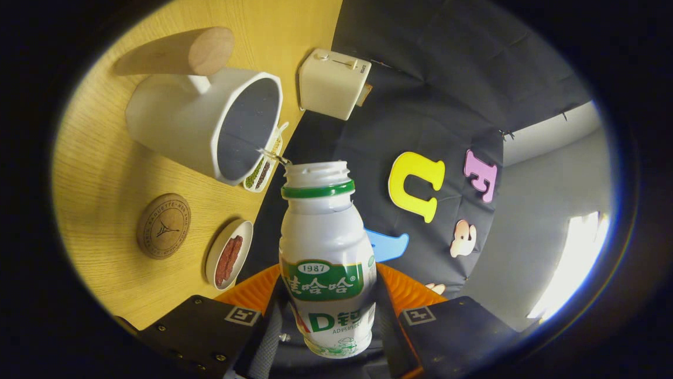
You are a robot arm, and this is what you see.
(1) Can you see whether the cream box-shaped appliance at <333, 83> or point <364, 146> is farther from the camera?
Solution: point <364, 146>
(2) How far away from the viewer does the white plastic bottle at <326, 252> sit? [m]
Solution: 0.086 meters
(3) Say whether the white cup at <206, 124> is located less than 0.023 meters from the camera that shot this.
Solution: no
(4) how far away is point <389, 95> from the camera in this shot
[m]
Solution: 0.755 meters
(5) Judge whether point <308, 95> lies more than 1 meter away from the camera.
Solution: no
